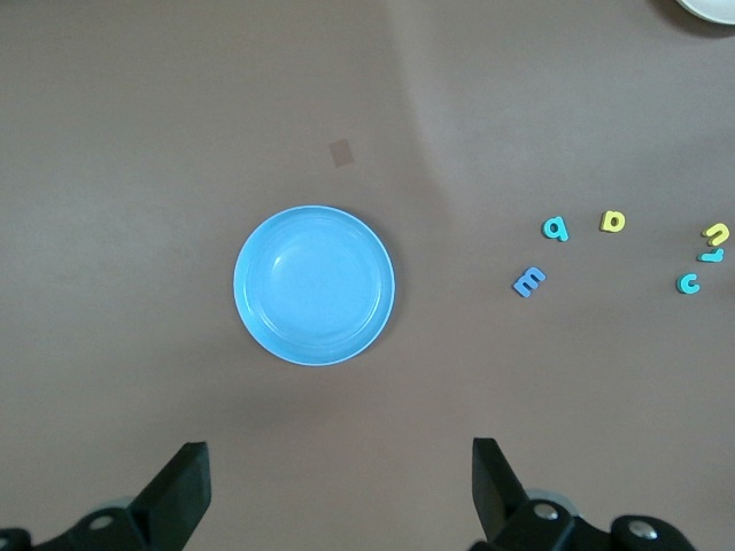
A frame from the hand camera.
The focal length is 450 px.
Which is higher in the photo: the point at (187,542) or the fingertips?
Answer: In the photo, the fingertips appear higher than the point at (187,542).
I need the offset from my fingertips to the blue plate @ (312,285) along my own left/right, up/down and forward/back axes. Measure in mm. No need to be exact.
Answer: About 64 millimetres to the left, 21 millimetres up and 403 millimetres forward.
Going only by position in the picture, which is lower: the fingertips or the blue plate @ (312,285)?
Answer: The fingertips are lower in the picture.
